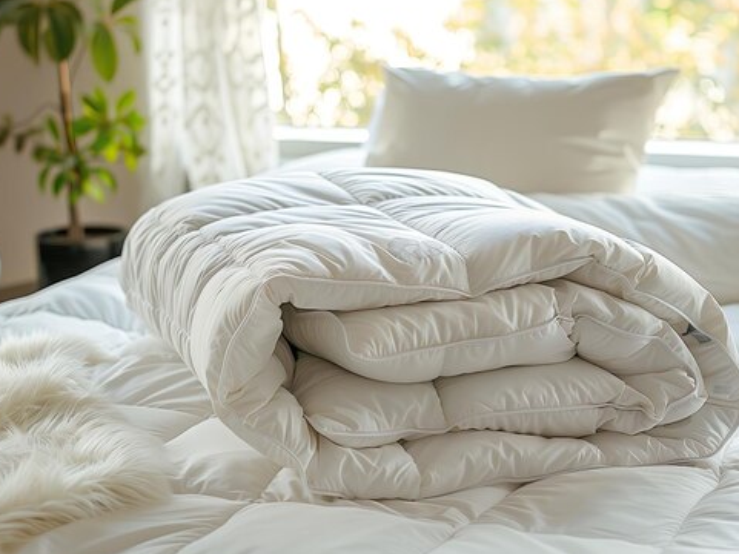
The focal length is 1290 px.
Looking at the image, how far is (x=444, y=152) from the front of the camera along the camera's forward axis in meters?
2.39

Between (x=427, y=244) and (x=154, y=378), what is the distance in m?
0.47

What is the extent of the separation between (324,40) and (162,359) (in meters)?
2.04

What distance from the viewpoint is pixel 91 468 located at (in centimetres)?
127

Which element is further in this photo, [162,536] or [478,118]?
[478,118]

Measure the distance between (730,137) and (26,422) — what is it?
2.36 meters

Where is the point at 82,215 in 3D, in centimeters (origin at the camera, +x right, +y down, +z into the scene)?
(-82, -18, 370)

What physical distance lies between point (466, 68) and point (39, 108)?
119cm

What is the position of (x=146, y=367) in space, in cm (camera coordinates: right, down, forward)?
(-29, 12, 168)

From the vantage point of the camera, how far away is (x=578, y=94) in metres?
2.44

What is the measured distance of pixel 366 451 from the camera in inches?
50.2

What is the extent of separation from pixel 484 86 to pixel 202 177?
3.54 ft

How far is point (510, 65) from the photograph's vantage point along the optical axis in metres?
3.47

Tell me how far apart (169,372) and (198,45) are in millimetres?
1786

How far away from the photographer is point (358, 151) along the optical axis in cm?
274

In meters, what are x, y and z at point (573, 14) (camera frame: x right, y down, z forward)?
(0.53, -0.68, 3.37)

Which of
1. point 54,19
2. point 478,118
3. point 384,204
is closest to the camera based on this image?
point 384,204

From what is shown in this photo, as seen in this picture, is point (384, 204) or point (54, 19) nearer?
point (384, 204)

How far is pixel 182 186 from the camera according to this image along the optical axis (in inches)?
135

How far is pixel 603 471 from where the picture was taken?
4.36 feet

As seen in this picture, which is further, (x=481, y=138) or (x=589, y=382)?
(x=481, y=138)

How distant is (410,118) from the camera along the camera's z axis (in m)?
2.45

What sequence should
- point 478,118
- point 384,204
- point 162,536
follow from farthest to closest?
point 478,118, point 384,204, point 162,536
